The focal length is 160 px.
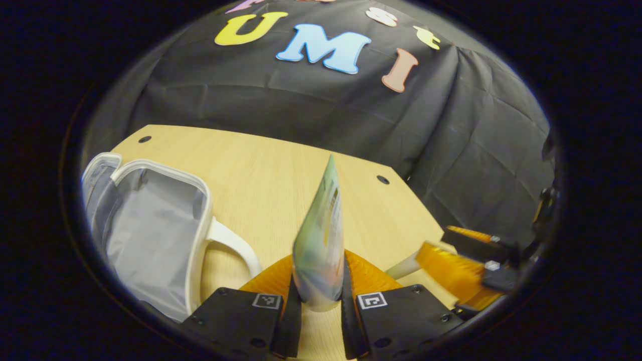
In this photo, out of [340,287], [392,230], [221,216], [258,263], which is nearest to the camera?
[340,287]

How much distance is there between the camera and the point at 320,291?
0.068 meters

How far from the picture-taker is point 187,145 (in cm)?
38.5

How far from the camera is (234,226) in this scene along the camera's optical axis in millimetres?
247

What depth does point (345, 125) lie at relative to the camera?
0.756 metres

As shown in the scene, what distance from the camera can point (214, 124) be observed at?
2.132 feet

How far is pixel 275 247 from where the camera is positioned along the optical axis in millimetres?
243

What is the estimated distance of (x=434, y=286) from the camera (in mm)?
230

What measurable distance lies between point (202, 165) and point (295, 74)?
0.592 metres

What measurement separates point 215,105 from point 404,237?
0.996 m

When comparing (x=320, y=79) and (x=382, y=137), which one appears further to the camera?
(x=382, y=137)

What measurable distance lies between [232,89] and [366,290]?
88.9 cm

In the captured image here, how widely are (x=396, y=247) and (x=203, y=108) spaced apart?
103.6cm

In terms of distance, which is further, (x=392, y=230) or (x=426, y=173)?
(x=426, y=173)

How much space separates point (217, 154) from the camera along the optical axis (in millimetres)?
405

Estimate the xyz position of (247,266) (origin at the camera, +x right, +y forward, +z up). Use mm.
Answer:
(-110, 194, -141)

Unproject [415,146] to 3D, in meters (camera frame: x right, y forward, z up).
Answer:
(0.596, 0.862, 0.268)

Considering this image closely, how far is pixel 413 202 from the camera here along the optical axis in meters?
0.549

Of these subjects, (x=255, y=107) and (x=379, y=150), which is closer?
(x=255, y=107)

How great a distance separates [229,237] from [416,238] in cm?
44.3

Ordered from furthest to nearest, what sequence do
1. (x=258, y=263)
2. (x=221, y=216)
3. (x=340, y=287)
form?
(x=221, y=216) → (x=258, y=263) → (x=340, y=287)

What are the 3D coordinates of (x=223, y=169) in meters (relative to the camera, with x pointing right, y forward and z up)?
(-0.252, 0.363, 0.044)

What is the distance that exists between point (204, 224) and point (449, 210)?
105.8 cm
